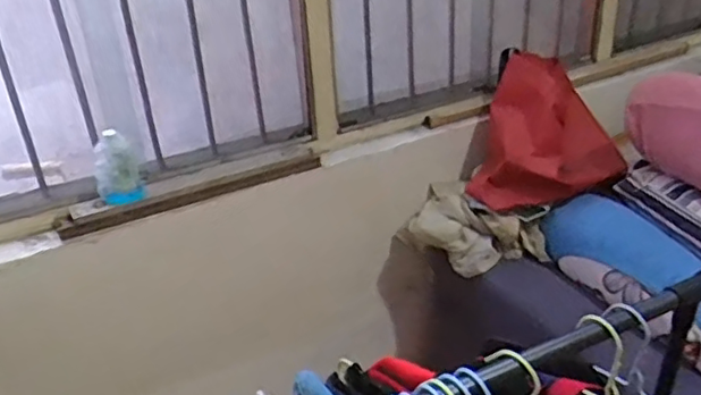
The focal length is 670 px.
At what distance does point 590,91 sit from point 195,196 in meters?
1.26

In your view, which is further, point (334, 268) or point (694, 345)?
point (334, 268)

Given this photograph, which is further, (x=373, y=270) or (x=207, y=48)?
(x=373, y=270)

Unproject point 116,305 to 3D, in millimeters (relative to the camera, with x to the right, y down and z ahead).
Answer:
(-503, 233, 1444)

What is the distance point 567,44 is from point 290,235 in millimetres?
967

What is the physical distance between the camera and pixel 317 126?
153.2cm

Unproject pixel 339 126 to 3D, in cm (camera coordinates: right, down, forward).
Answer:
(-2.5, -16.6, 157.4)

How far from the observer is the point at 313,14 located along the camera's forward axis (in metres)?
1.41

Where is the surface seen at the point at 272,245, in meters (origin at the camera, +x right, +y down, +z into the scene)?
(-0.182, 0.113, 1.578)

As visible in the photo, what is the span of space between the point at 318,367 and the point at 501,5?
102.6cm

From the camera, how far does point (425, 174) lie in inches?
65.95

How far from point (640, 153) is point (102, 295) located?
3.895 feet

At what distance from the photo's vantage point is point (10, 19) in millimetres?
1231

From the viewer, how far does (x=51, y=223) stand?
1300 millimetres

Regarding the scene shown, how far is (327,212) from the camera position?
1.60m

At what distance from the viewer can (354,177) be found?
1598 millimetres

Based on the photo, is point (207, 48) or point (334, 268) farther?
point (334, 268)

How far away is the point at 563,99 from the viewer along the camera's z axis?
1607 millimetres

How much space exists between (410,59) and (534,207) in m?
0.46

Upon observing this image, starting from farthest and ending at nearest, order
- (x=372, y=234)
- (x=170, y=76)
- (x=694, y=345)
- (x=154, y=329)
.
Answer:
(x=372, y=234), (x=154, y=329), (x=170, y=76), (x=694, y=345)

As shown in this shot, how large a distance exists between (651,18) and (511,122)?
804mm

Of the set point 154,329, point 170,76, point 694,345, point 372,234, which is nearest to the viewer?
point 694,345

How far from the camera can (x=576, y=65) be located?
1.98m
